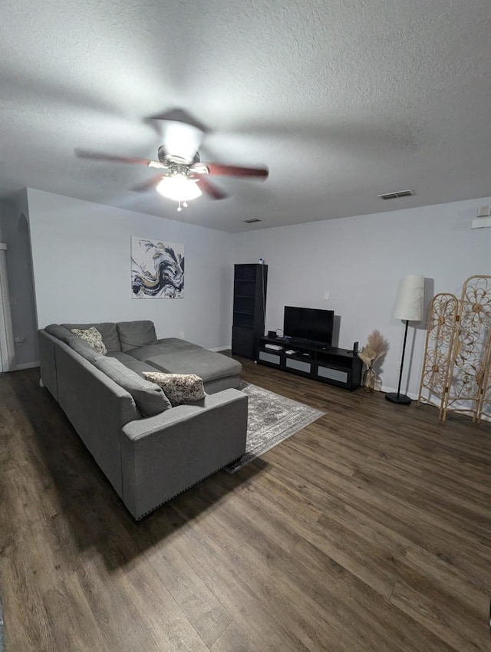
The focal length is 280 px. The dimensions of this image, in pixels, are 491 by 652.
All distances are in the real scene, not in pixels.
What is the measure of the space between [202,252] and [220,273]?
611 mm

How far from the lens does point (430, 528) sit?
178 cm

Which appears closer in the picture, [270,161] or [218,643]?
[218,643]

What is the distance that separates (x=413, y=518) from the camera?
1844 mm

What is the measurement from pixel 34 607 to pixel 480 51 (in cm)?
321

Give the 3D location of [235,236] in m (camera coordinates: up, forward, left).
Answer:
(1.92, 5.93, 0.21)

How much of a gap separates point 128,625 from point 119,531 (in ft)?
1.73

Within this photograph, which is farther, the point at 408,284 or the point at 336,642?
the point at 408,284

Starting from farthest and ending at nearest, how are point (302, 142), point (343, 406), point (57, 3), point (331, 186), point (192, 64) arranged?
point (343, 406) → point (331, 186) → point (302, 142) → point (192, 64) → point (57, 3)

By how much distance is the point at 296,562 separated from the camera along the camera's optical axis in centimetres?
152

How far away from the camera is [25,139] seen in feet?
7.00

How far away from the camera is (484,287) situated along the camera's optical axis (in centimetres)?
325

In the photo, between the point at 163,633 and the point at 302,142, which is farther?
the point at 302,142

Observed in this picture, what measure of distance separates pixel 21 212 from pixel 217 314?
349 centimetres

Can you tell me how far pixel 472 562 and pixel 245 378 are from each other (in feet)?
10.1

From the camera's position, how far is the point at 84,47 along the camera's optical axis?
1.28 meters

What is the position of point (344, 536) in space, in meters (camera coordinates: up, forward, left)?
(-1.29, 1.69, -0.61)

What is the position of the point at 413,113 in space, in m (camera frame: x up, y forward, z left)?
(1.27, 1.65, -1.01)

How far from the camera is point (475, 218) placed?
321 centimetres

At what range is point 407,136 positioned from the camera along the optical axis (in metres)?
1.92

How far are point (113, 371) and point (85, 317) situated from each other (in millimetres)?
2497

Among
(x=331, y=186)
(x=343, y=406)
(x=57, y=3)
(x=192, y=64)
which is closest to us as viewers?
(x=57, y=3)

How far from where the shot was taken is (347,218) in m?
4.25
